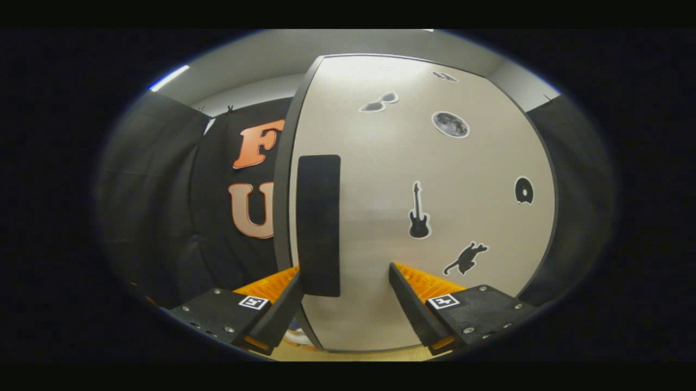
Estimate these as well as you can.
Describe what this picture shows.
A wide-angle view from a gripper with two orange fingers facing a pale panel with a dark vertical strip and several stickers, with dark curtains and large orange letters behind it.
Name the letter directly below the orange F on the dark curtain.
The letter U
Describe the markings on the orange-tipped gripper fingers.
Each finger has a square black-and-white marker on it.
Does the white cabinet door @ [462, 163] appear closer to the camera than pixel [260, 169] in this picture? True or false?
true
